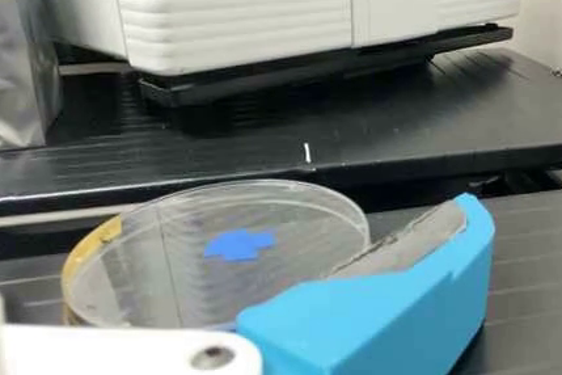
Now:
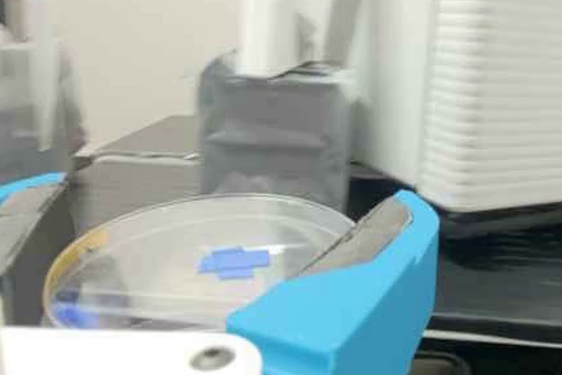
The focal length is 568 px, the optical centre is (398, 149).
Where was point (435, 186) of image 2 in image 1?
[138, 51]
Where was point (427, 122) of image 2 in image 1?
out of view
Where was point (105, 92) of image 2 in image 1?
out of view
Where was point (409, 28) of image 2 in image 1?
out of view
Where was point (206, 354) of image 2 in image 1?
on the gripper
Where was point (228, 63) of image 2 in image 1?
out of view
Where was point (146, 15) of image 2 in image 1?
out of view
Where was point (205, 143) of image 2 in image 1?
out of view
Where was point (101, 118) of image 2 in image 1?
out of view
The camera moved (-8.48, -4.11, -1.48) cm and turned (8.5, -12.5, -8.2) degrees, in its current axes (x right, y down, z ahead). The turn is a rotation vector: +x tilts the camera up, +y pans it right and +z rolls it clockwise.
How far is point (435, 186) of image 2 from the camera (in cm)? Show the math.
Same point in image 1: (138, 51)
Lens distortion: small
Without the rotation = (138, 51) rotated by (-8.5, 12.5, 8.2) degrees = (288, 115)
Shift in x = 288 − 435 = -147 px
Pixels from centre = 288 − 398 = -110 px
Depth = (focal length × move right − pixels from centre × move ahead) / shift = (568 × (-8.48) − (-110) × (-1.48)) / (-147) = (-4816.64 − 162.8) / (-147) = -4979.44 / (-147) = 33.9 cm
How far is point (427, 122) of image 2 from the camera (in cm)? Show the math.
Same point in image 1: out of view, so can't triangulate
Estimated depth ≈ 35.2 cm
